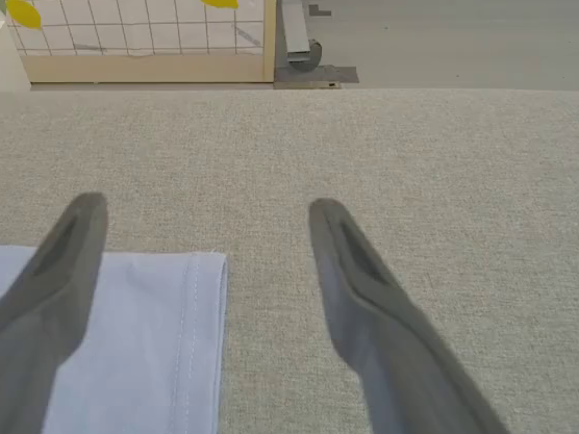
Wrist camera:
Input: Distance of point (559, 115) from camera < 20 cm? Yes or no?
Output: No
Input: I'm trying to figure out if point (223, 429) or point (412, 380) is closer to the camera. Which? Answer in a sentence.
Output: Point (412, 380) is nearer.
Input: What's the depth of point (29, 22) in this frame (centimetres)? Answer in a sentence.
Output: I'd estimate 80.8 cm.
Input: How far back from the lens is point (358, 5) (centimetres)? Tell me briefly.
Output: 103.6 cm or so.
Input: In this picture, how far from the camera is point (33, 197) (centimetres)? Answer in a sentence.
Output: It's roughly 29.2 cm from the lens.
Input: what depth is point (361, 175) at
(in centimetres) Tell me briefly.
Output: 32.1 cm.
Input: How distant is point (559, 115) from point (33, 197) (centimetres)? Answer in a sentence.
Output: My estimate is 35.2 cm.
